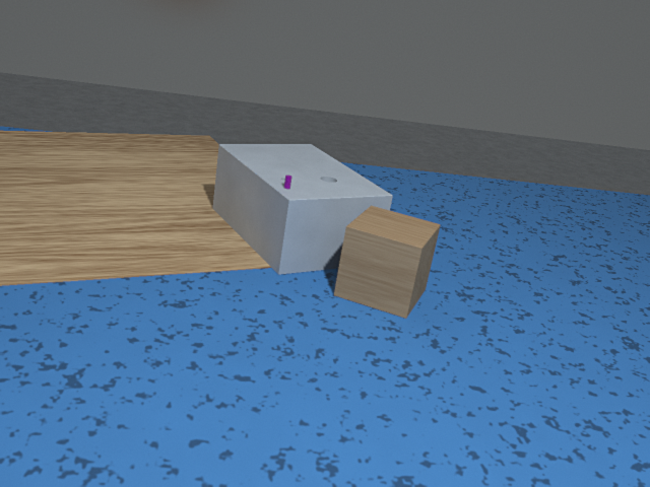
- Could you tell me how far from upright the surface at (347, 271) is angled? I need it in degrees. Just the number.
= 0
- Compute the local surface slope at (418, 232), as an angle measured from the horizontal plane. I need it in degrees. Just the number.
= 0
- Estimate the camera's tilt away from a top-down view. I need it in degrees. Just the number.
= 67
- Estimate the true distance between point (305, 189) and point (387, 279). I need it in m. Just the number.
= 0.098
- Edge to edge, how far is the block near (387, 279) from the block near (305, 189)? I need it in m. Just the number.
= 0.006
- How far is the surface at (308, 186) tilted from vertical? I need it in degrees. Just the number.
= 90
